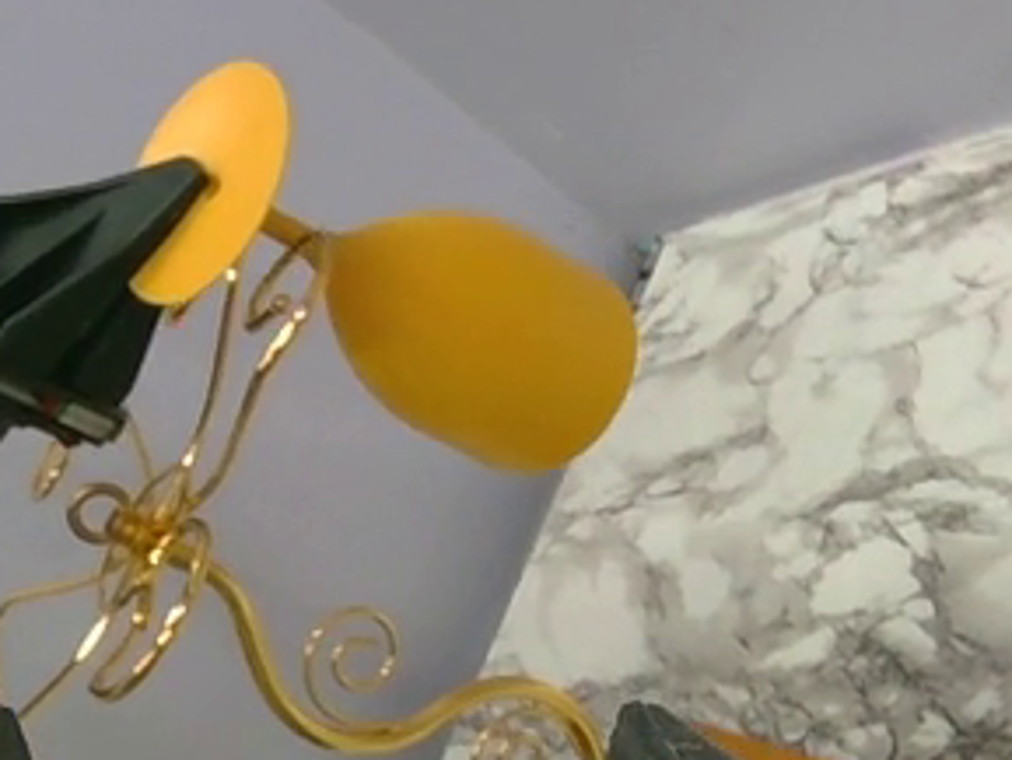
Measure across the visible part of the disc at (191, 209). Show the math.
Actual size ≈ 7.4 cm
Endpoints: (146, 300), (262, 68)
Size in the image = √((262 − 146)² + (300 − 68)²) = 259 px
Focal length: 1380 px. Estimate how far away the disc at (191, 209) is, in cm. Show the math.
Distance from the camera = focal length × actual size ÷ size in the image = 1380 × 7.4 ÷ 259 = 39.4 cm
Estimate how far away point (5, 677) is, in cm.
75.9
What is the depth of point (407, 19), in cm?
84.2
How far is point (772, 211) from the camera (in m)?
0.838
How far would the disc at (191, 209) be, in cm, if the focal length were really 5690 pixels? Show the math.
Distance from the camera = focal length × actual size ÷ size in the image = 5690 × 7.4 ÷ 259 = 162.6 cm
